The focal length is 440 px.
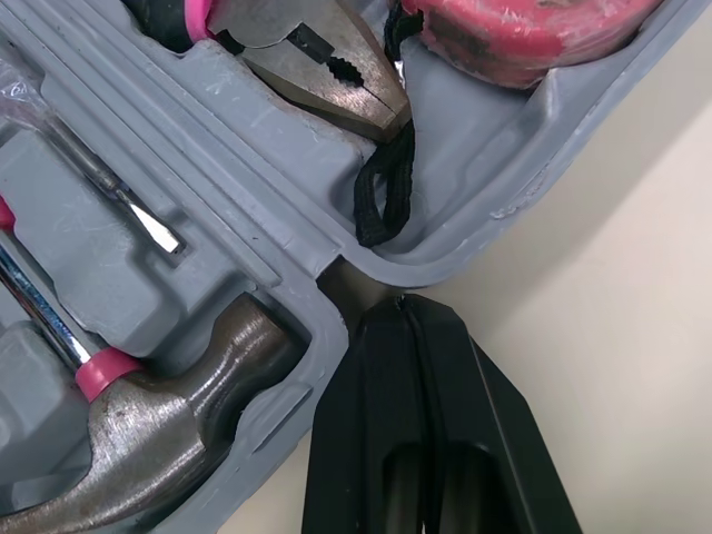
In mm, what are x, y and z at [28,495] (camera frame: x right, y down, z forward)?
(-76, 51, 100)

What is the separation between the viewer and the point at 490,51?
0.10 m

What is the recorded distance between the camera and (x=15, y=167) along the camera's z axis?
0.11 m

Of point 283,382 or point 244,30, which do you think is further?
point 244,30

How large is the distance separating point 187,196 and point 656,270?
0.11m

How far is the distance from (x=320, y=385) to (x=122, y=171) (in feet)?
0.24

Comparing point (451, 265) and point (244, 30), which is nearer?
point (451, 265)

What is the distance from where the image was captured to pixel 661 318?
10.2cm

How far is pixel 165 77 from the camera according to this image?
0.11 metres

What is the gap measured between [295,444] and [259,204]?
0.05 meters

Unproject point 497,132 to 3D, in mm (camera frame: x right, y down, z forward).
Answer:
(33, -34, 106)

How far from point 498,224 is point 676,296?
49 mm

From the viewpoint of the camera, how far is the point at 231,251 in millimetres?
98

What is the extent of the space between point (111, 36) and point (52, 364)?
86 millimetres

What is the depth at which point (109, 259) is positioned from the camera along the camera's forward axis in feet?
0.34

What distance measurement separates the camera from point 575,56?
9.5 cm

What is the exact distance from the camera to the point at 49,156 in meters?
0.11

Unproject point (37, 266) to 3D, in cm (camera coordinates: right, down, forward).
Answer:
(-7.9, -0.1, 10.6)

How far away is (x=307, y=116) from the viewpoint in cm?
10.5
